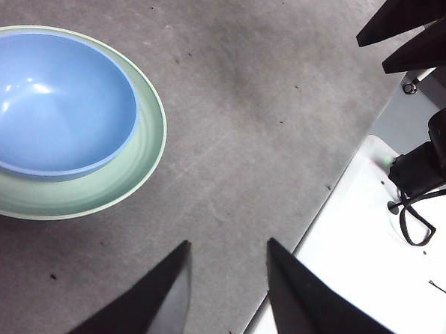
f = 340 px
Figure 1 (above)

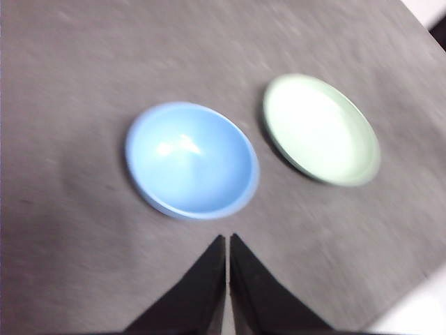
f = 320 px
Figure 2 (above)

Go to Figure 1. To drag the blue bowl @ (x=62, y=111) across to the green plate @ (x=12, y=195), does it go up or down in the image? down
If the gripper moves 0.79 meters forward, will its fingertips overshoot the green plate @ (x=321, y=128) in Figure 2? yes
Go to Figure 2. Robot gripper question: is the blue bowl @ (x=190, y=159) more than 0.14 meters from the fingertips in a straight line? yes
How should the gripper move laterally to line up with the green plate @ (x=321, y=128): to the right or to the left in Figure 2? right
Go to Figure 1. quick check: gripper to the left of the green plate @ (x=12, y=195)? no
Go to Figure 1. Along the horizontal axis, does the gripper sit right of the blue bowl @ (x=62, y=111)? yes
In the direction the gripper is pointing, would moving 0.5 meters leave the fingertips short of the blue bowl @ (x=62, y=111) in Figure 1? no
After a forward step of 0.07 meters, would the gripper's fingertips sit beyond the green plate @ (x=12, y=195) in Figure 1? no
